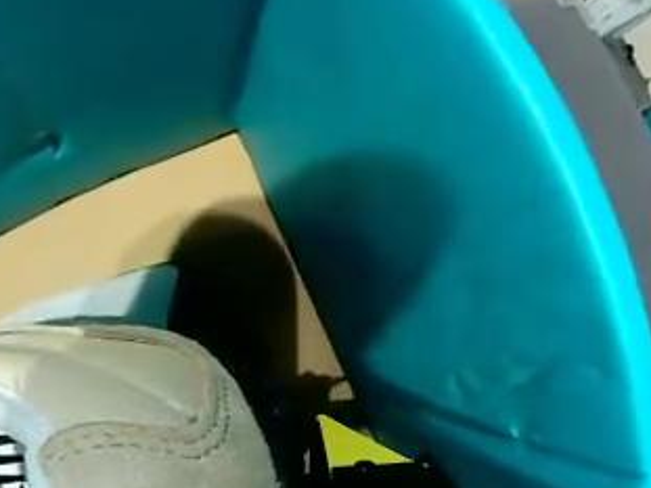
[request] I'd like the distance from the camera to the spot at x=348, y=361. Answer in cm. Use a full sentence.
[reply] Looking through the camera, the spot at x=348, y=361 is about 16.7 centimetres away.
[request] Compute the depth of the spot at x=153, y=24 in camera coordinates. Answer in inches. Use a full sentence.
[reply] The distance between the lens and the spot at x=153, y=24 is 3.5 inches.
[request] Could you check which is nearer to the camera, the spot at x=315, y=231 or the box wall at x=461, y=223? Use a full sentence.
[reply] Comparing the spot at x=315, y=231 and the box wall at x=461, y=223, the smaller distance from the camera belongs to the box wall at x=461, y=223.
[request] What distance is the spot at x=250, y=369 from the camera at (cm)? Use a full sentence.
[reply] The distance from the camera to the spot at x=250, y=369 is 16.6 centimetres.
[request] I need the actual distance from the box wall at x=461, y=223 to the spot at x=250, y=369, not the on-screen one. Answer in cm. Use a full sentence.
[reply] In the real scene, the box wall at x=461, y=223 and the spot at x=250, y=369 are separated by 11.8 centimetres, point to point.
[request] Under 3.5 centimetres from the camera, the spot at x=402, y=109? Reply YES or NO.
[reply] NO
